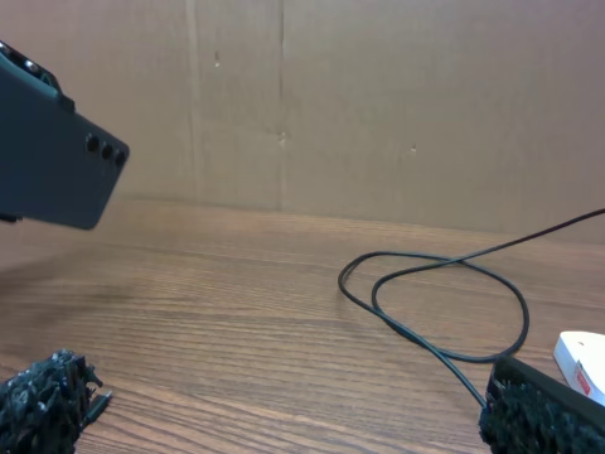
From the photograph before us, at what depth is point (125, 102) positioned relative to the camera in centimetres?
64.7

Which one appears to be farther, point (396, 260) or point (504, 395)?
point (396, 260)

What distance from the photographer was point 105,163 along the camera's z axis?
11.48 inches

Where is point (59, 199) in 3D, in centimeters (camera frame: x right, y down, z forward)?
(-16.2, -1.8, 26.7)

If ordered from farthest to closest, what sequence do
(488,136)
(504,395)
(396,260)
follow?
(488,136), (396,260), (504,395)

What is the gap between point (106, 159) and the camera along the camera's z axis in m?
0.29

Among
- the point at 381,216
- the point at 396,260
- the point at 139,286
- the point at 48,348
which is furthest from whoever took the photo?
the point at 381,216

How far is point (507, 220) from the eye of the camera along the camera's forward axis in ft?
1.94

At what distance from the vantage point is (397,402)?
0.32 metres

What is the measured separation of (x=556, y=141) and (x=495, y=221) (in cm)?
12.9

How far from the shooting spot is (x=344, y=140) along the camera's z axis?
599 mm

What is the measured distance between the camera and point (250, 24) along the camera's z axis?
0.56 metres

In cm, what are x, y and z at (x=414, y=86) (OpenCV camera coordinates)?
(15.0, -18.9, 55.2)

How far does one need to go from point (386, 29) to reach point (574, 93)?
0.25 meters

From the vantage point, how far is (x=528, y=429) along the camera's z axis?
0.08 m

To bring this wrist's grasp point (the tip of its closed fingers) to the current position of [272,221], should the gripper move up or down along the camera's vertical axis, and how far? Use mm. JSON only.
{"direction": "up", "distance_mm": 43}

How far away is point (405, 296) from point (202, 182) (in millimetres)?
387

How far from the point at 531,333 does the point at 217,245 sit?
1.237ft

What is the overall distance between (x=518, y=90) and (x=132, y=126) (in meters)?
0.57

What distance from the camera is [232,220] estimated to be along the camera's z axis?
62.7cm

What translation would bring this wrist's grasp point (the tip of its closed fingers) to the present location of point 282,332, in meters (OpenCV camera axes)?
(-0.016, 0.066, 0.296)

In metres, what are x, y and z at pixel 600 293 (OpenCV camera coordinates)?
(0.334, 0.074, 0.464)

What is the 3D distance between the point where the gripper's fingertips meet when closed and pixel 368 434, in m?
0.23

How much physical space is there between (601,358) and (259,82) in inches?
19.99

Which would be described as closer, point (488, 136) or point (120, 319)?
point (120, 319)

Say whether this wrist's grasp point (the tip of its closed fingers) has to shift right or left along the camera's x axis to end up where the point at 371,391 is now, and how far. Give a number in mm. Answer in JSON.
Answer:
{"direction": "right", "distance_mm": 58}
